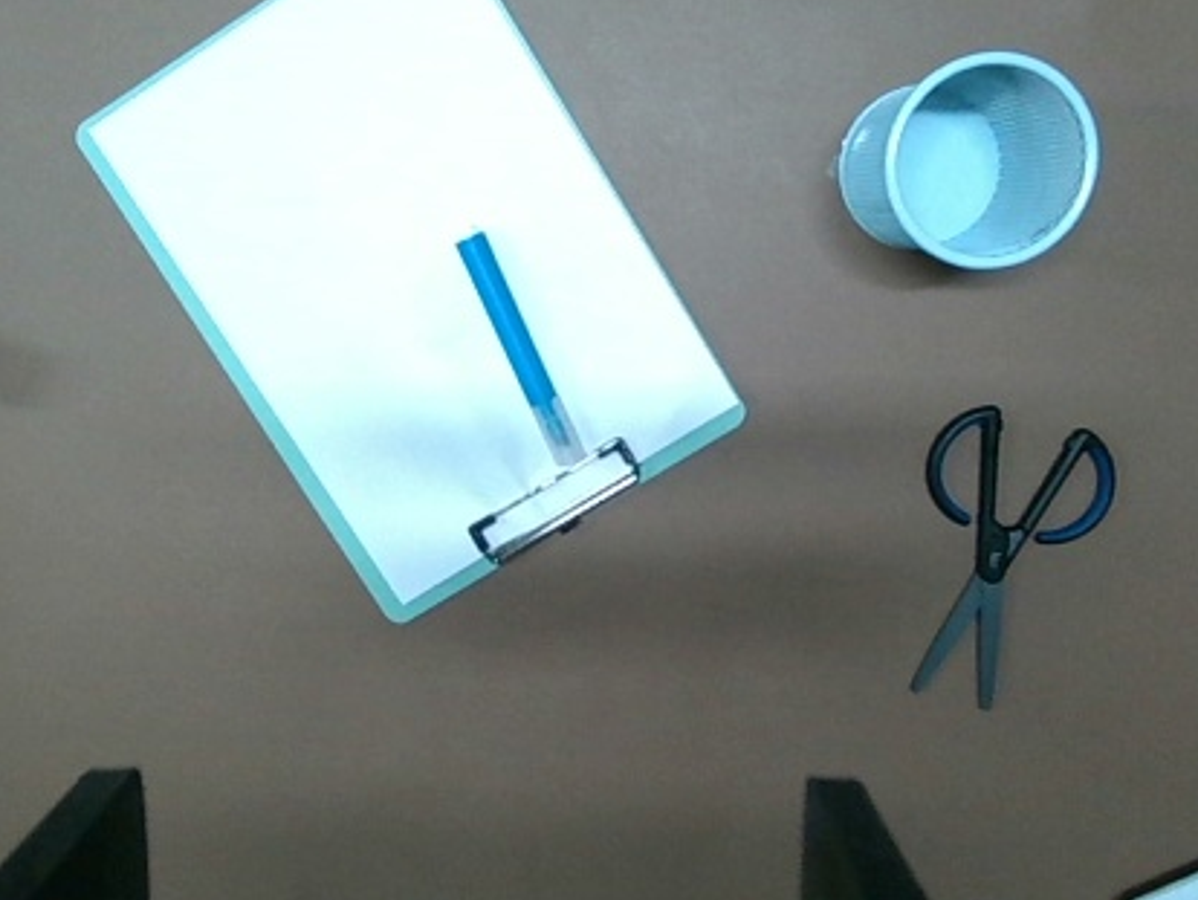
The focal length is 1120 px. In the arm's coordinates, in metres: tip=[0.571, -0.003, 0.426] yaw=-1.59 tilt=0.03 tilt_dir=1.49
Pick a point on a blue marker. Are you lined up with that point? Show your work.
Blue marker: pixel (562, 438)
Going straight down, the gripper lands at: (559, 421)
Offset right in the picture ≈ 0.002 m
Offset up in the picture ≈ -0.009 m
Picture right, in the arm's axes = (cos(yaw), sin(yaw)) = (cos(-1.59), sin(-1.59)) = (-0.019, -1.000)
Picture up, in the arm's axes = (-sin(yaw), cos(yaw)) = (1.000, -0.019)
Move = offset right × picture right + offset up × picture up = 0.002 × (-0.019, -1.000) + (-0.009) × (1.000, -0.019) = (-0.009, -0.002) m
Target = tip + move = (0.571, -0.003) + (-0.009, -0.002) = (0.562, -0.005) m
Length of the move = √((-0.009)² + (-0.002)²) = 0.009 m
Lined up (within 0.02 m)? 0.009 < 0.02, so yes
